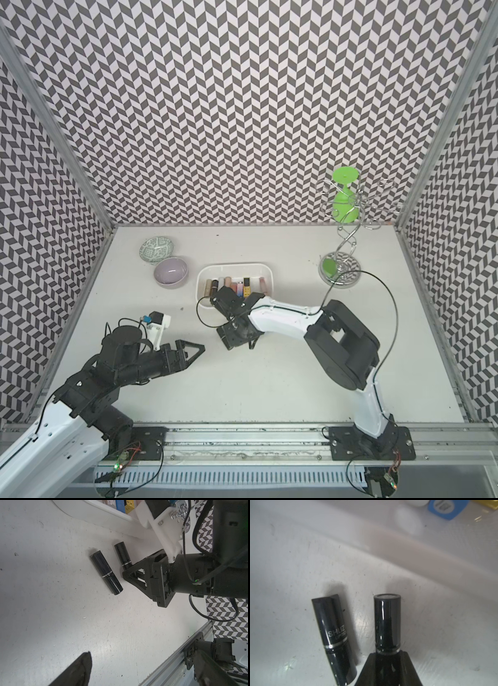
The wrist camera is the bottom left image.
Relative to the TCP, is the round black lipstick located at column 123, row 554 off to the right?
no
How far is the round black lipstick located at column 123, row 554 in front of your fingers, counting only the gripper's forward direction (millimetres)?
183 mm
